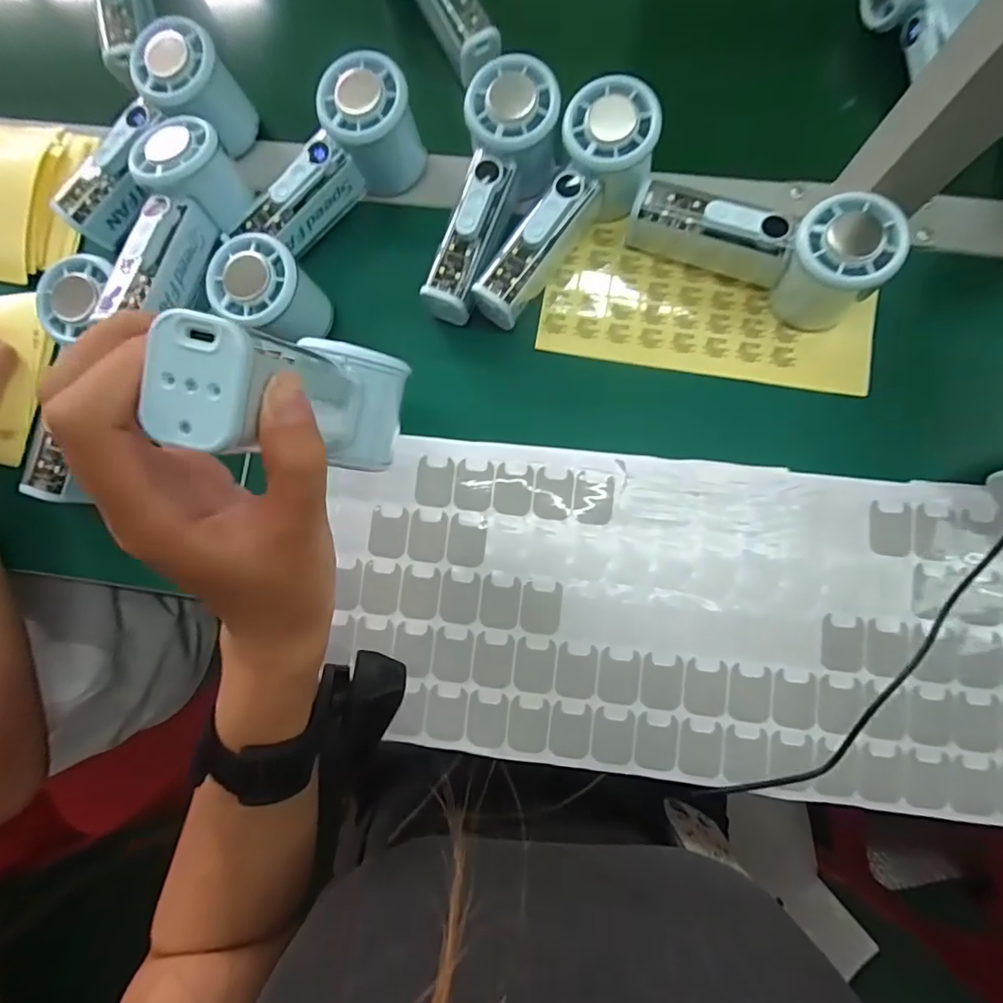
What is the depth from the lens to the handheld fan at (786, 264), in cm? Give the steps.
Opposite edges: (625, 244), (905, 262)
Actual span parallel to the image plane: about 17.5 cm
Span in pixels = sqrt((905 - 625)^2 + (262 - 244)^2) = 281 px
Focal length: about 510 px
Distance = focal length * actual span / span in pixels = 510 * 17.5 / 281 = 31.8 cm
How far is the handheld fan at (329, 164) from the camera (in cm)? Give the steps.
Opposite edges: (399, 68), (294, 256)
Actual span parallel to the image plane: about 14.5 cm
Span in pixels = sqrt((399 - 294)^2 + (256 - 68)^2) = 215 px
Distance = focal length * actual span / span in pixels = 510 * 14.5 / 215 = 34.4 cm
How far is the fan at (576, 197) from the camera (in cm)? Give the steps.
Opposite edges: (640, 79), (508, 330)
Actual span parallel to the image plane: about 18.3 cm
Span in pixels = sqrt((640 - 508)^2 + (330 - 79)^2) = 284 px
Distance = focal length * actual span / span in pixels = 510 * 18.3 / 284 = 32.9 cm
